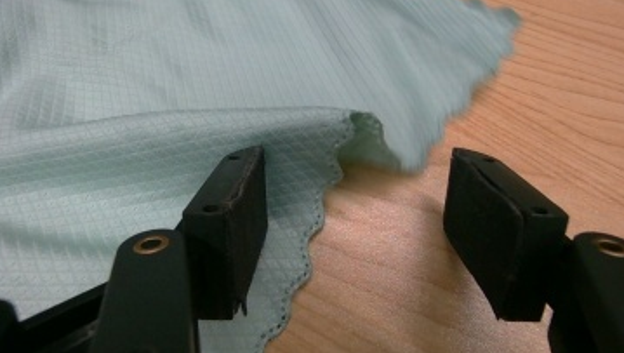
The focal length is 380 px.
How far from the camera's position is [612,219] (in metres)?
0.106

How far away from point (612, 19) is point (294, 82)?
0.435ft

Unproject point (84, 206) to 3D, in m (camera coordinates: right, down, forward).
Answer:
(-0.058, 0.008, 0.098)

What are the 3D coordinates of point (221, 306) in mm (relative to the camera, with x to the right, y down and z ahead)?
(-17, 24, 71)

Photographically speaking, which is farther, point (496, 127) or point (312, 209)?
point (496, 127)

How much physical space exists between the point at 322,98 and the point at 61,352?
0.285 ft

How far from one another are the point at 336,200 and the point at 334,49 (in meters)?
0.063

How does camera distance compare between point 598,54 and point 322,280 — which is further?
point 598,54

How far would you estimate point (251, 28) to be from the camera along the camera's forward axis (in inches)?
5.65

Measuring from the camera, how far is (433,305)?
0.318ft

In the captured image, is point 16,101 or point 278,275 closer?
point 278,275

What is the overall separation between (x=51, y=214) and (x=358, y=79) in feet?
0.327

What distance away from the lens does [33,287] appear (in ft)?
0.292

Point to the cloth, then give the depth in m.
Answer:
(134, 87), 0.120 m

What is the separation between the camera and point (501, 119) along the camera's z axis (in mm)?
123

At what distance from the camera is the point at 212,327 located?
0.082 m

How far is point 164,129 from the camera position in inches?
3.98

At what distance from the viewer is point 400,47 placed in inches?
5.45
